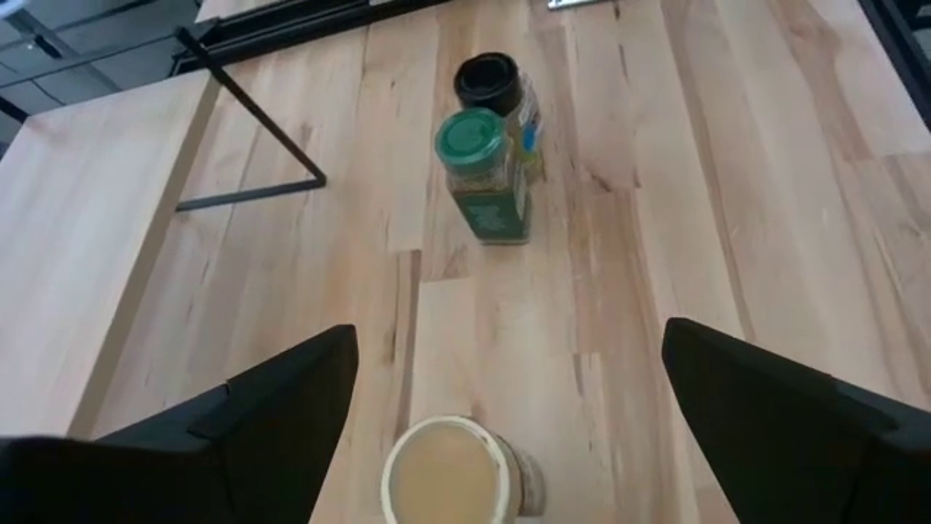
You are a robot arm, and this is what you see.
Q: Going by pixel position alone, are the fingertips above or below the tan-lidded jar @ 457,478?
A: above
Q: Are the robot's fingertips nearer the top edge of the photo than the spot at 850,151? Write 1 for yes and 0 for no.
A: 0
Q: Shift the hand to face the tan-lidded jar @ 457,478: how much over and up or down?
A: left: 15 mm / down: 98 mm
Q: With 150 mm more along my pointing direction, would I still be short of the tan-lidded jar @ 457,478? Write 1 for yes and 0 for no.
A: 0
